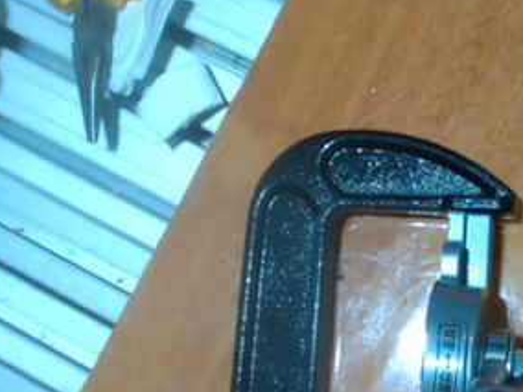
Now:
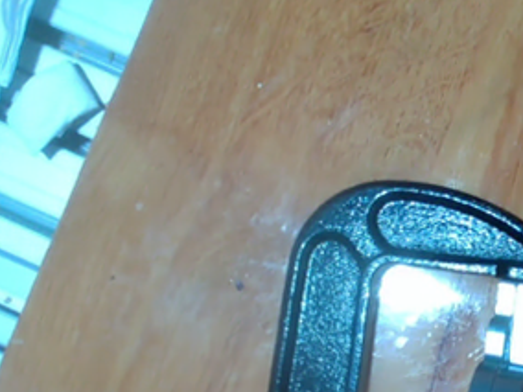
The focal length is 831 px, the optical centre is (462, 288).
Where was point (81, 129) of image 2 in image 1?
[205, 124]
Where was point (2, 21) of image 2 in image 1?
[144, 20]
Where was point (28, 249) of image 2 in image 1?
[145, 232]
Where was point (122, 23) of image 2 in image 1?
[249, 29]
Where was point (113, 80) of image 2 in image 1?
[237, 80]
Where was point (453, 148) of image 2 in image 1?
out of view
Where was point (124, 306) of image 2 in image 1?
[230, 290]
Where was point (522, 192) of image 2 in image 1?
out of view
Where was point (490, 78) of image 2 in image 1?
out of view
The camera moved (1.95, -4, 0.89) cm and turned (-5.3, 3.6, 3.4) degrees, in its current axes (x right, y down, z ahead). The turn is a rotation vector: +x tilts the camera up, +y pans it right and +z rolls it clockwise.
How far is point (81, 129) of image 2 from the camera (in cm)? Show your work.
In image 1: (205, 124)
Lens distortion: small
With the camera's turn undone = (205, 124) rotated by (5.3, -3.6, -3.4) degrees = (128, 56)
Disparity in y = 56 - 129 = -73 px
Pixels from centre = 56 - 288 = -232 px
Depth = (focal length * move down - pixels from centre * move ahead) / disparity = (831 * (-4) - (-232) * 0.89) / (-73) = (-3324 - (-206.48)) / (-73) = -3117.52 / (-73) = 42.7 cm
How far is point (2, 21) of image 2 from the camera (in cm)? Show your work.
In image 1: (144, 20)
Lens distortion: small
With the camera's turn undone = (144, 20) rotated by (5.3, -3.6, -3.4) degrees = (51, -54)
Disparity in y = -54 - 21 = -75 px
Pixels from centre = -54 - 288 = -342 px
Depth = (focal length * move down - pixels from centre * move ahead) / disparity = (831 * (-4) - (-342) * 0.89) / (-75) = (-3324 - (-304.38)) / (-75) = -3019.62 / (-75) = 40.3 cm
